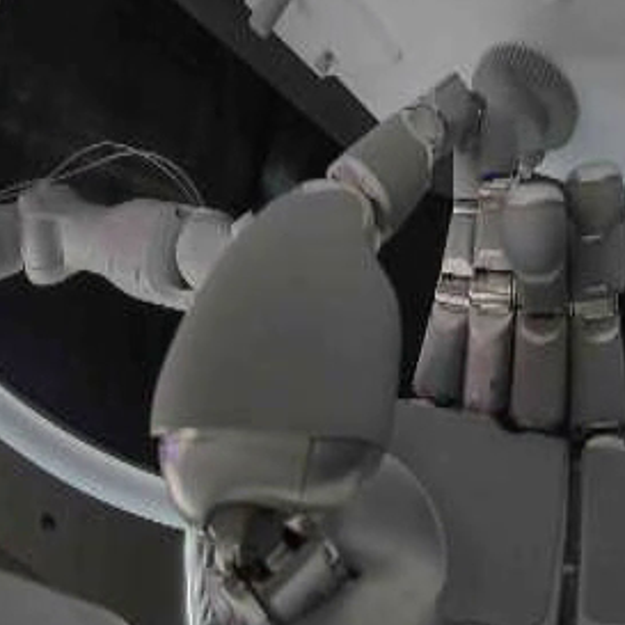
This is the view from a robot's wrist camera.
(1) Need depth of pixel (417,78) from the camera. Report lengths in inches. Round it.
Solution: 7in
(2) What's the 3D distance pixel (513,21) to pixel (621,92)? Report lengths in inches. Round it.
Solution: 2in
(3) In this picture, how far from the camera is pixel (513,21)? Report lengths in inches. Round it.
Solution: 3in
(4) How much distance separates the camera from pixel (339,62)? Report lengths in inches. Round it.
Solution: 9in
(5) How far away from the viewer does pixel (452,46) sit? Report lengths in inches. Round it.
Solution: 5in
